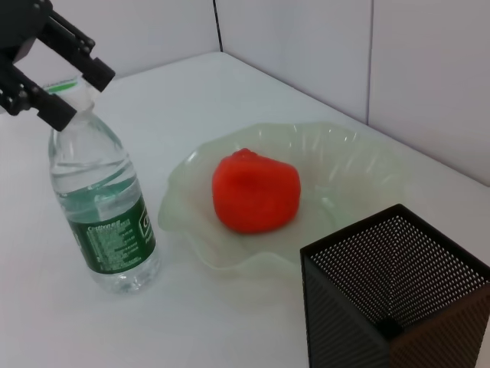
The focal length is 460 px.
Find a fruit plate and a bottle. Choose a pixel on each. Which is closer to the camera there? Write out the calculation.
Fruit plate: at (353, 176), depth ≈ 46.2 cm
Bottle: at (96, 185), depth ≈ 33.6 cm
Comparison: 33.6 < 46.2
Closer: bottle
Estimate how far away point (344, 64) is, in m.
0.587
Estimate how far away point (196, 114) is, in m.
0.666
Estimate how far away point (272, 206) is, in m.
0.418
